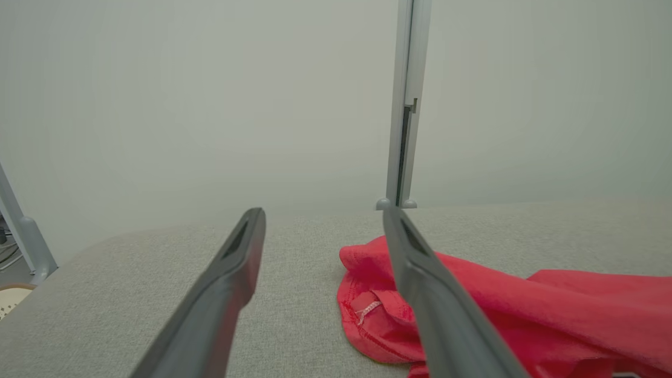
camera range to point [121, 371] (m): 0.225
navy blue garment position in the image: no navy blue garment in view
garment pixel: [579, 314]
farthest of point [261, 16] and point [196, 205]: point [196, 205]
